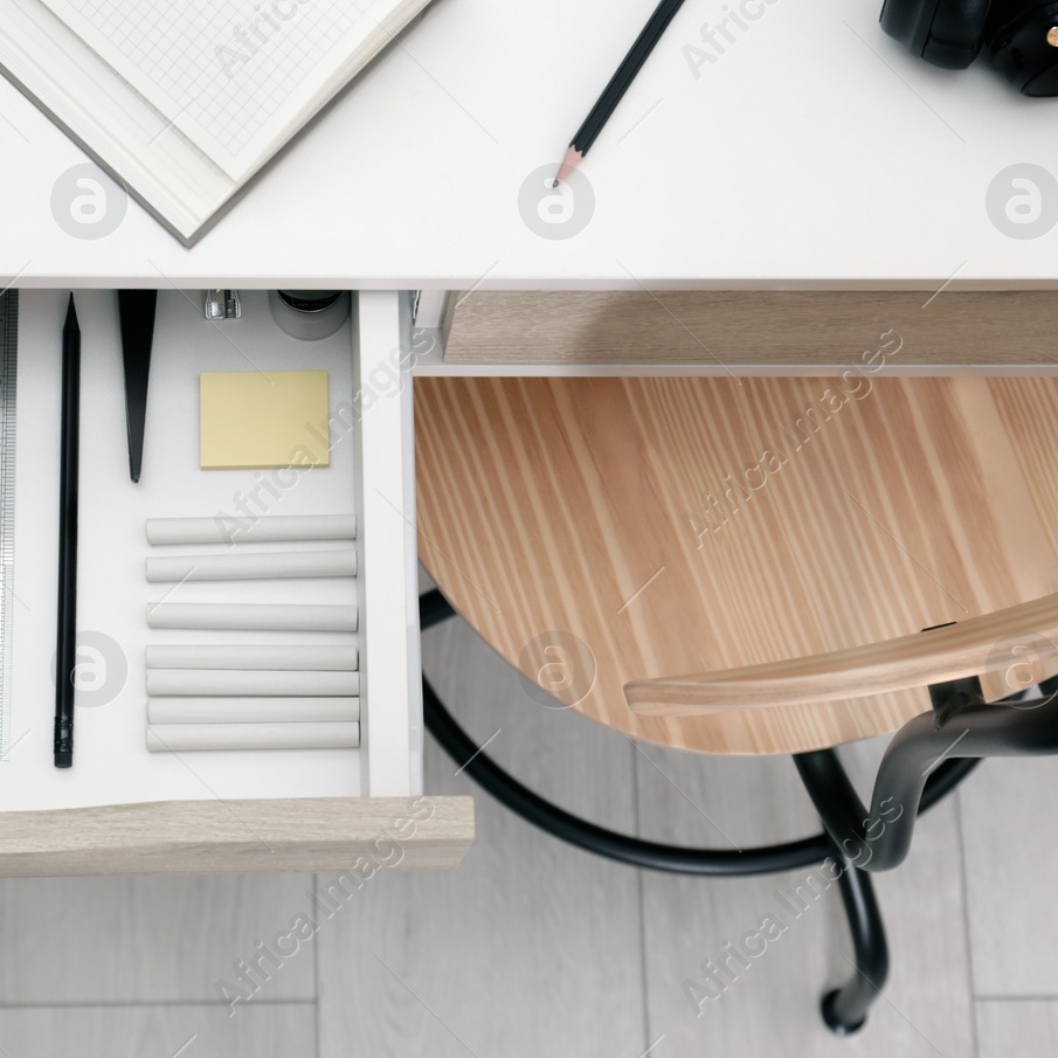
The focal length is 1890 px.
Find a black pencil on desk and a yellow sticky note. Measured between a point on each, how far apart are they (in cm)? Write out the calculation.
Black pencil on desk: at (67, 551), depth ≈ 73.3 cm
Yellow sticky note: at (264, 420), depth ≈ 75.6 cm
Difference in the image plane ≈ 9.2 cm
Depth difference = 75.6 - 73.3 = 2.3 cm
Straight-line distance = √(difference in the image plane² + depth difference²) = √(9.2² + 2.3²) = 9.5 cm
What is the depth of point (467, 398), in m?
0.886
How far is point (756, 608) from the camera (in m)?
0.851
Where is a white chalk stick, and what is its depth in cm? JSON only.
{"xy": [251, 735], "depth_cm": 72.5}
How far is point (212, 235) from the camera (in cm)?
68.4
